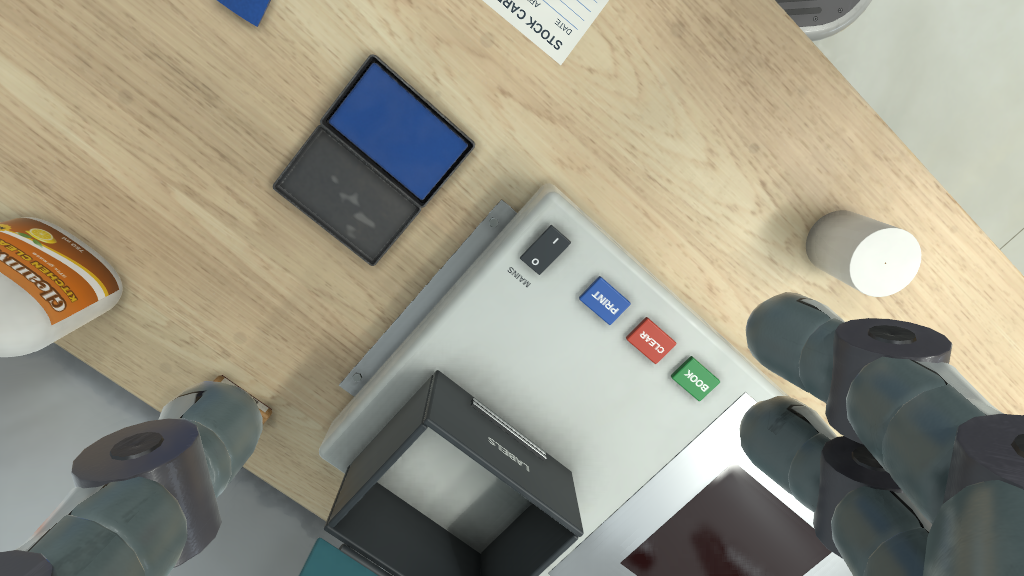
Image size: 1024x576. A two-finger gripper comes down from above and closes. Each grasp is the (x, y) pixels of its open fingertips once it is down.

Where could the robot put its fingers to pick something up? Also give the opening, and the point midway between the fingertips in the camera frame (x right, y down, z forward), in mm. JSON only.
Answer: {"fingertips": [[518, 215], [584, 270]], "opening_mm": 71, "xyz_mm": [32, -36, 496]}

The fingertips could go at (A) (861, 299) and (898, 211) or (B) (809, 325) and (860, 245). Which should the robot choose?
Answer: A

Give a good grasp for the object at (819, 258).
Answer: [[838, 293], [889, 210]]

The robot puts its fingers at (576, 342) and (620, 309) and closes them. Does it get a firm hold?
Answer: No

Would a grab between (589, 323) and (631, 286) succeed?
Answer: Yes

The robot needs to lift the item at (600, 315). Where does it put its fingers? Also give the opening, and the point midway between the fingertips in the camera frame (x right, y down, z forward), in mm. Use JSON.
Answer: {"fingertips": [[581, 317], [620, 276]], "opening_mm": 48, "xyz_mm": [74, 7, 511]}

